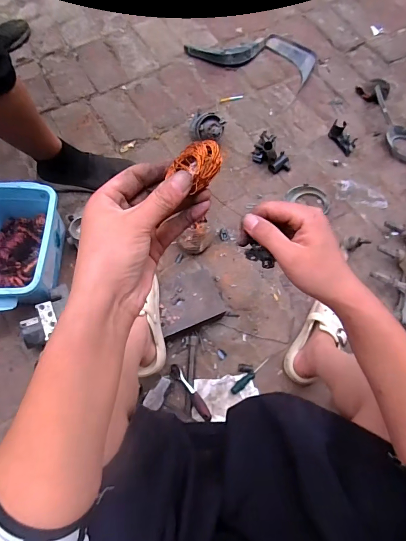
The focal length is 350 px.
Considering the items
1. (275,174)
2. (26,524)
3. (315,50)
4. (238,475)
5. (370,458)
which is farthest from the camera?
(315,50)

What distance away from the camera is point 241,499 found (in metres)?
0.462

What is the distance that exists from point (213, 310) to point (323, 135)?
2.074 ft

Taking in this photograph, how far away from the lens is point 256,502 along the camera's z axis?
0.448 metres

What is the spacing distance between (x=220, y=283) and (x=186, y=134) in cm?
46.4

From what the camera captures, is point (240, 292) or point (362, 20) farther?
point (362, 20)

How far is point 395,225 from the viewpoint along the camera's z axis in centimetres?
91.3

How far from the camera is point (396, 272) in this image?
34.81 inches

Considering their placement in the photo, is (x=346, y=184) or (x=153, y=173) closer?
(x=153, y=173)

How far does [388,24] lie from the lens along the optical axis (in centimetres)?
115.9

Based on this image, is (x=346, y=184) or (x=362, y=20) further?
(x=362, y=20)

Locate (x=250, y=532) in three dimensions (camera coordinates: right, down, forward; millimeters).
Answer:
(60, 326, 433)

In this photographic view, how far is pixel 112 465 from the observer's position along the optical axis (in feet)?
1.045

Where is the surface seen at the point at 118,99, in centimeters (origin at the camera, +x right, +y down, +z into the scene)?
(-25.8, -52.3, 106.0)

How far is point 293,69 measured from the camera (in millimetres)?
1099

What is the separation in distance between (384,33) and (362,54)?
121 mm

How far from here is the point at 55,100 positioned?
41.43 inches

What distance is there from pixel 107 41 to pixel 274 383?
116.4cm

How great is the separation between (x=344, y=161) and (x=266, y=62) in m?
0.418

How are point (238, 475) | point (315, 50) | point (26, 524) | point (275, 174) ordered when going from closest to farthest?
point (26, 524), point (238, 475), point (275, 174), point (315, 50)

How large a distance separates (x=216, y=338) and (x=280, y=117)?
695 millimetres

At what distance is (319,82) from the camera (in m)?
1.079

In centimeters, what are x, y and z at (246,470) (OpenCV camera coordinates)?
(6.1, 27.5, 47.8)
